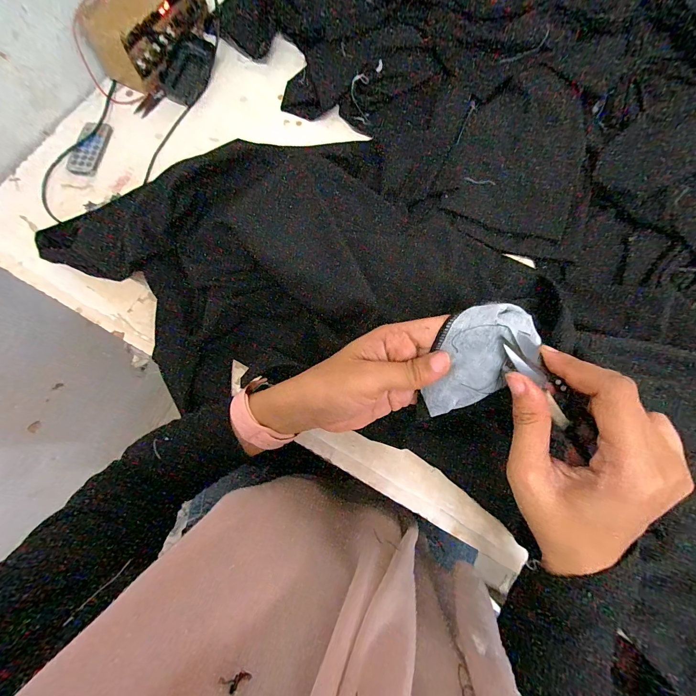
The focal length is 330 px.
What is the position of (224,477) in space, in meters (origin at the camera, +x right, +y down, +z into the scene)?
(-0.118, 0.123, 0.319)

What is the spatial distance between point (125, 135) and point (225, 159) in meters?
0.24

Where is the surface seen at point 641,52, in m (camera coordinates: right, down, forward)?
(0.389, -0.392, 0.444)

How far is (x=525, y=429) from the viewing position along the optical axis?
19.4 centimetres

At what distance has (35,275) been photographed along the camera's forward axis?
43.0 cm

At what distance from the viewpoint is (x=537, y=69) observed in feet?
1.48

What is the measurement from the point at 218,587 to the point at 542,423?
0.628 feet

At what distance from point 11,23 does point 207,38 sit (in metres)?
0.23

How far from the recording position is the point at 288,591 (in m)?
0.18

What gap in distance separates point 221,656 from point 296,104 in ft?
1.95

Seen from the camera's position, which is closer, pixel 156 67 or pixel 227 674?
pixel 227 674

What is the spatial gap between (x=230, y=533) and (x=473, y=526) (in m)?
0.27

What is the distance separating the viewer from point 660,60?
44.0cm

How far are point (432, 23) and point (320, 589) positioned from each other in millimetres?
632

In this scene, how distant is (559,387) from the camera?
20.1 centimetres

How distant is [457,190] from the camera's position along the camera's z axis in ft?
1.44

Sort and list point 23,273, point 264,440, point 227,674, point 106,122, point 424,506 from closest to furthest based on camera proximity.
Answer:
1. point 227,674
2. point 264,440
3. point 424,506
4. point 23,273
5. point 106,122

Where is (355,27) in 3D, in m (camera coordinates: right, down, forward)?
(0.011, -0.435, 0.453)

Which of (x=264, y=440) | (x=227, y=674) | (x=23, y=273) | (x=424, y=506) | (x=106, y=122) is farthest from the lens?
(x=106, y=122)

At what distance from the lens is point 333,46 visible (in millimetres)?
467

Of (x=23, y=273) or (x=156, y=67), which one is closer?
(x=23, y=273)

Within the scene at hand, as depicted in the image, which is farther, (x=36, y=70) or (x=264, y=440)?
(x=36, y=70)

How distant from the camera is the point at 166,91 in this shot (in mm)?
479
